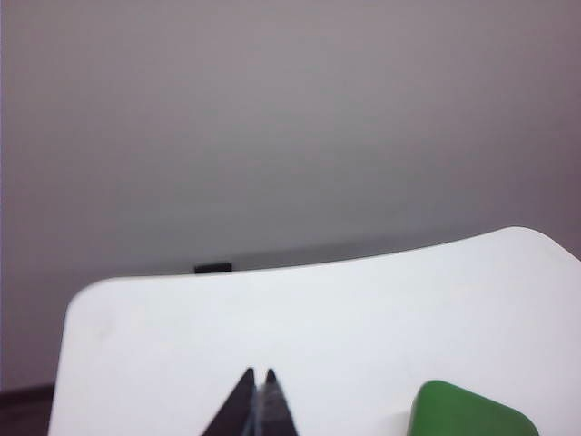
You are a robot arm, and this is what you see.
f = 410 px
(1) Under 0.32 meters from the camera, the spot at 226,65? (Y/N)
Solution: N
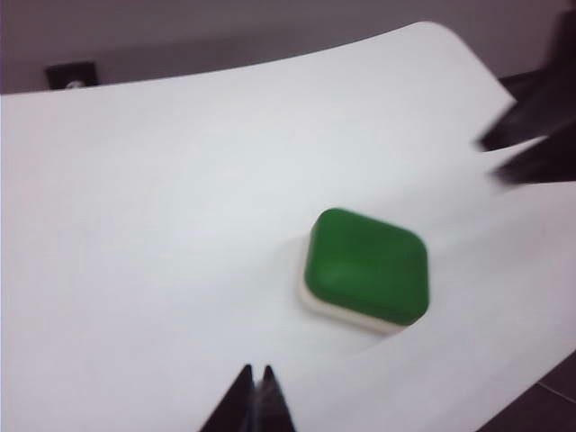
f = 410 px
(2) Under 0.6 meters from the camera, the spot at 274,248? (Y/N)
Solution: Y
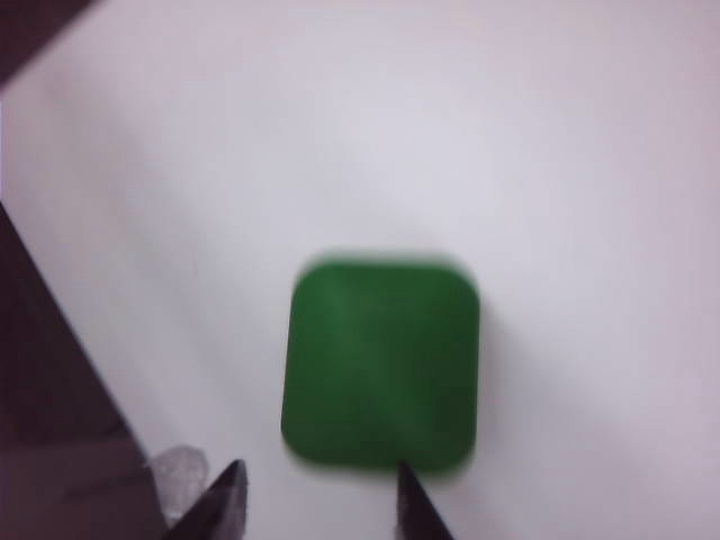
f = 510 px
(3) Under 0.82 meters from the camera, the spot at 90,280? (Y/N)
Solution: Y
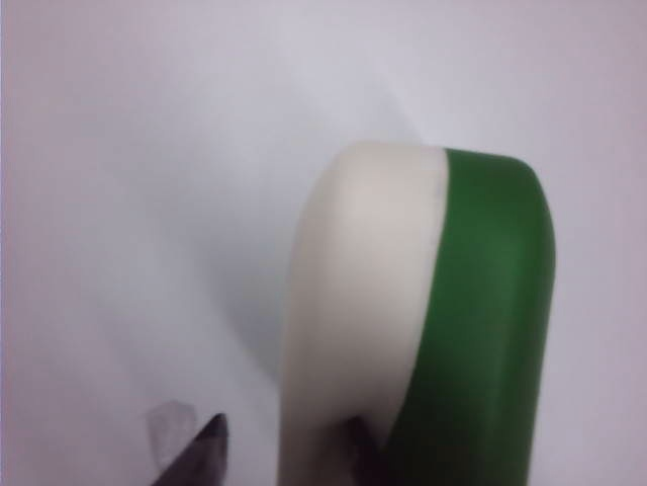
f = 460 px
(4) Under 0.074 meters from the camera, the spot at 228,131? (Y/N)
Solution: N
